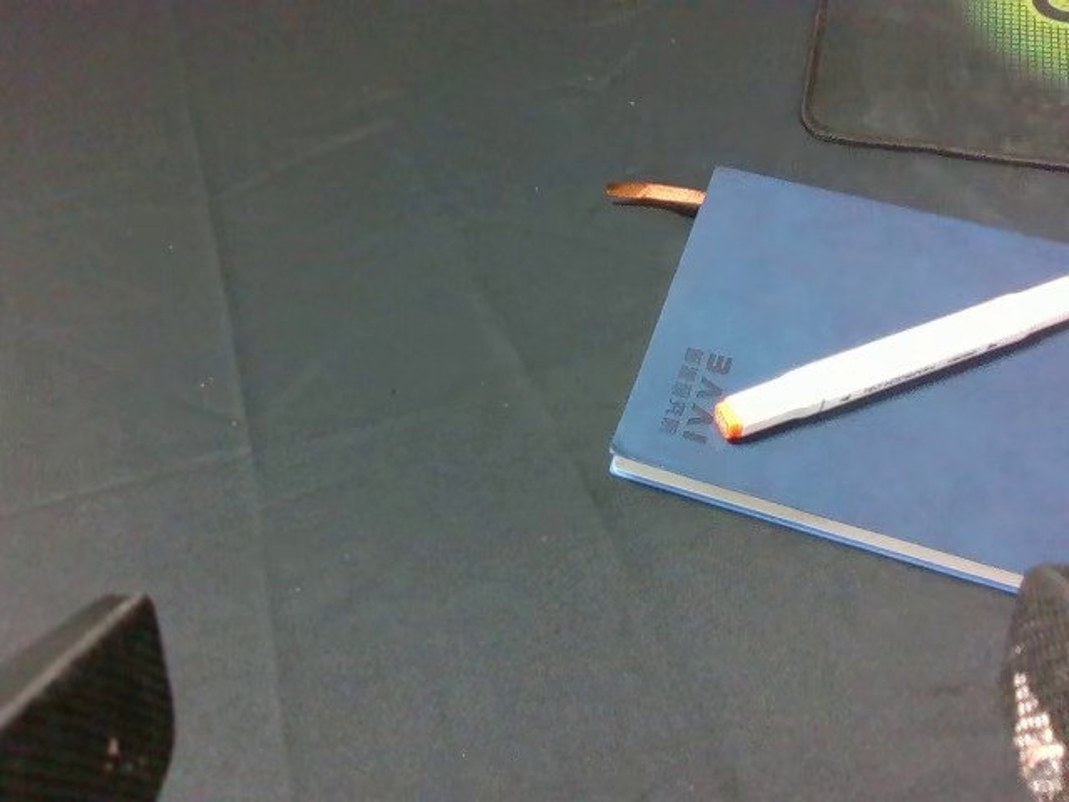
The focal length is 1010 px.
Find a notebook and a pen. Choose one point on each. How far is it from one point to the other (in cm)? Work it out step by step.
Notebook: pixel (941, 475), depth ≈ 37.3 cm
Pen: pixel (829, 383), depth ≈ 38.0 cm
Gap across the image ≈ 5.1 cm
Depth gap = 38.0 - 37.3 = 0.7 cm
Distance = sqrt(gap across the image^2 + depth gap^2) = sqrt(5.1^2 + 0.7^2) = 5.1 cm
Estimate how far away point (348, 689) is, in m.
0.350
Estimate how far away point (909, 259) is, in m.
0.421
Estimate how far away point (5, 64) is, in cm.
53.9
